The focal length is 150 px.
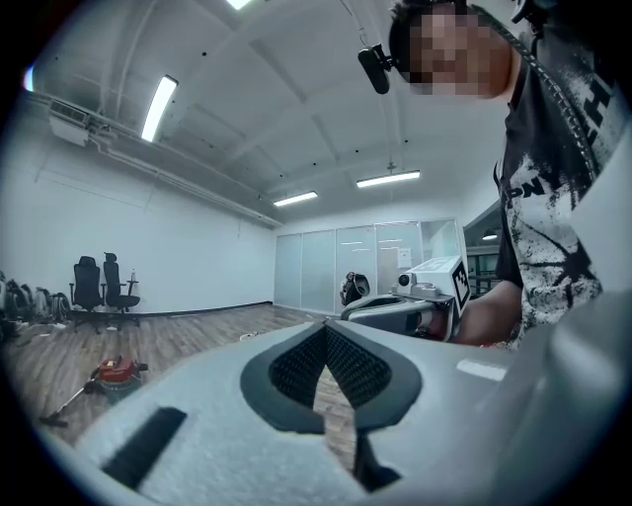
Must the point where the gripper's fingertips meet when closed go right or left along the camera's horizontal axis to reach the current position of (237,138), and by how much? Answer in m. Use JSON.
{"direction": "left", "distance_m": 1.837}

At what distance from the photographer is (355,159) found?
3.104 metres

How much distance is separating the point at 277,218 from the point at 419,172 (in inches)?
179.90

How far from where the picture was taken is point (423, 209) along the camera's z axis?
129.55 inches

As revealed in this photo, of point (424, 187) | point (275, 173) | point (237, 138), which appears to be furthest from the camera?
point (275, 173)

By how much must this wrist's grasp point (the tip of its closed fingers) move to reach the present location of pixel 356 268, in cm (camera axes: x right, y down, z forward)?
(94.9, 41.6, 373.1)

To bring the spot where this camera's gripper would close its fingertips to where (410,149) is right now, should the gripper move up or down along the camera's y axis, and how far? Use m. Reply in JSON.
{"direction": "up", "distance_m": 2.274}

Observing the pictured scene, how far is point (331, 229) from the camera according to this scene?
4342mm

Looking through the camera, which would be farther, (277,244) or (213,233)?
(277,244)

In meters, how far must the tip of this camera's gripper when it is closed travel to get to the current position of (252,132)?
3.769

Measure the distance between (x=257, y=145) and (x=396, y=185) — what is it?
366.3cm

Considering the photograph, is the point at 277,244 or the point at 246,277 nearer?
the point at 246,277

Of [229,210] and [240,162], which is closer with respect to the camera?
[240,162]

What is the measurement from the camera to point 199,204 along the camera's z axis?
3.121 meters

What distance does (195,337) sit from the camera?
5.723 feet

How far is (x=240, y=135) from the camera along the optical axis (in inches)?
98.95

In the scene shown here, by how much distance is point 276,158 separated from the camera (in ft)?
10.870

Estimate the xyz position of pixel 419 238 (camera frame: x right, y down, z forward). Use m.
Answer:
(2.408, -0.288, 3.262)

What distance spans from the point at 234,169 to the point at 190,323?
3944mm

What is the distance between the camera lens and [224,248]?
3723mm

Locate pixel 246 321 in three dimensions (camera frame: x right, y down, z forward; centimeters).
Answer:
(-165.1, 159.0, 294.5)

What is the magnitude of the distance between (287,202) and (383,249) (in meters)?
2.689

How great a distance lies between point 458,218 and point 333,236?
3366 millimetres

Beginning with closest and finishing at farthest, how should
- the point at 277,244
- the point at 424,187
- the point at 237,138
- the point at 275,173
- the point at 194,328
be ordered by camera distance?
the point at 194,328
the point at 237,138
the point at 424,187
the point at 275,173
the point at 277,244

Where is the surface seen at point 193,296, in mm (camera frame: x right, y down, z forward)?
(-3034, 1110, 2837)

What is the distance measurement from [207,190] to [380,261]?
4.433 metres

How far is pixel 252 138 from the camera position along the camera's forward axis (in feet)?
8.676
